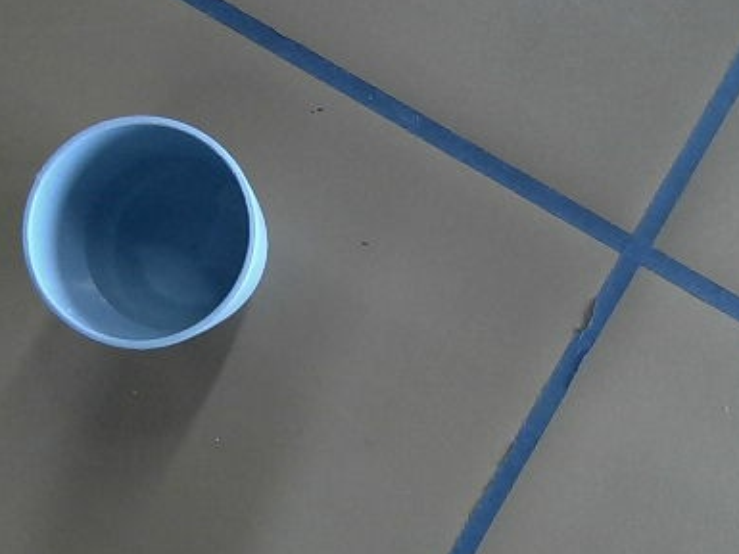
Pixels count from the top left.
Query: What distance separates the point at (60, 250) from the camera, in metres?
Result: Approx. 0.328 metres
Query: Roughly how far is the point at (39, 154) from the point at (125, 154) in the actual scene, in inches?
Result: Approx. 3.6 inches
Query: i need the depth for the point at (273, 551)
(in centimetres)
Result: Approx. 40.1 centimetres
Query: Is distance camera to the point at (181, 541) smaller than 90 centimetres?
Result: Yep
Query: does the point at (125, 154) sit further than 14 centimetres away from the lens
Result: Yep
